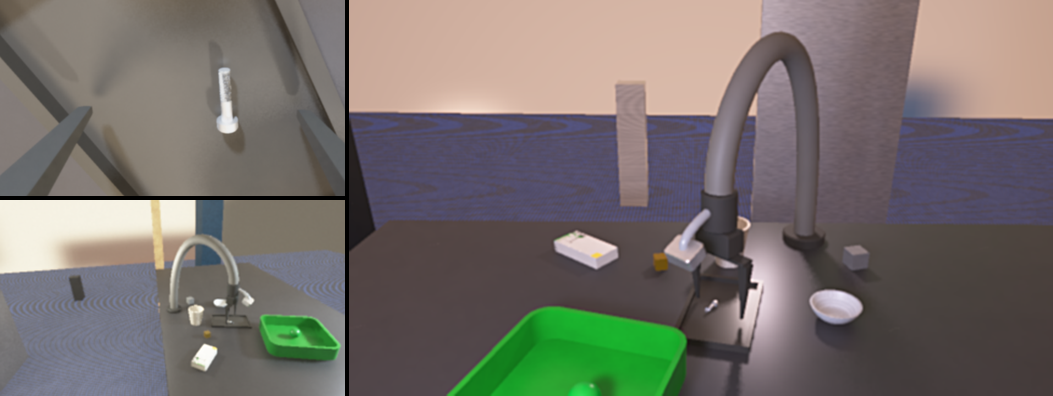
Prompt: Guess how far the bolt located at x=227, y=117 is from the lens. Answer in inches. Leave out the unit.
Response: 5.4

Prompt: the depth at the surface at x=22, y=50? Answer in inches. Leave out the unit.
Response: 5.5

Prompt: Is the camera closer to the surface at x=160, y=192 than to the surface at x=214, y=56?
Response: no

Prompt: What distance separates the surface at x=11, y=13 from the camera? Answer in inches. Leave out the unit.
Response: 5.2

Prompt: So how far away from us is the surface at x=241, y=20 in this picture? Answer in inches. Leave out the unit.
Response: 4.8

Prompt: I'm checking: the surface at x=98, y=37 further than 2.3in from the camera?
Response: yes

